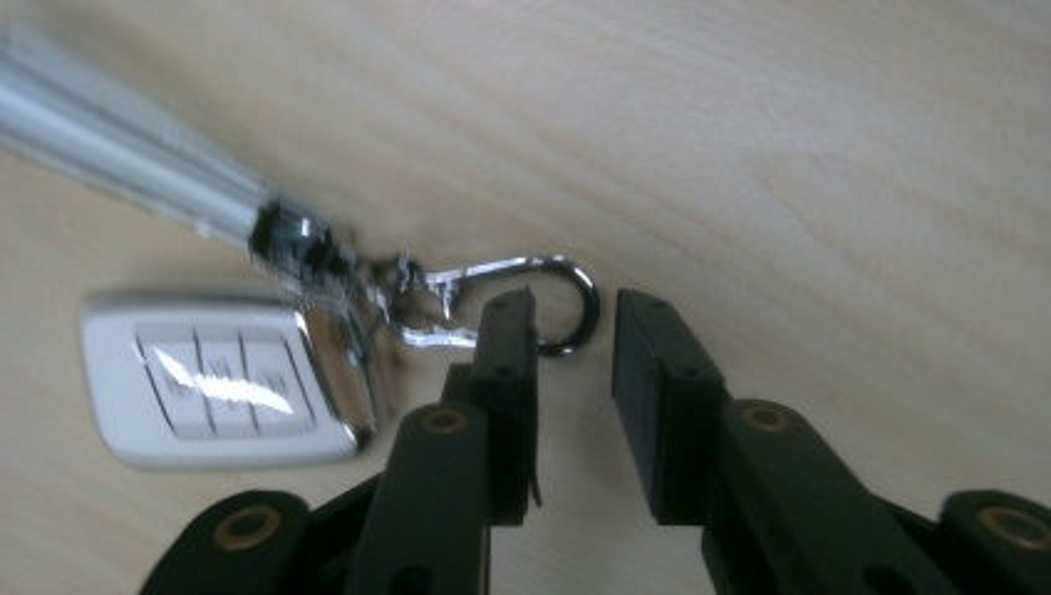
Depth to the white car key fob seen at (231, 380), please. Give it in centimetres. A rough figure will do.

approximately 11 cm

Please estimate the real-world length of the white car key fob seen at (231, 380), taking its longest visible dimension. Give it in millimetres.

approximately 61 mm

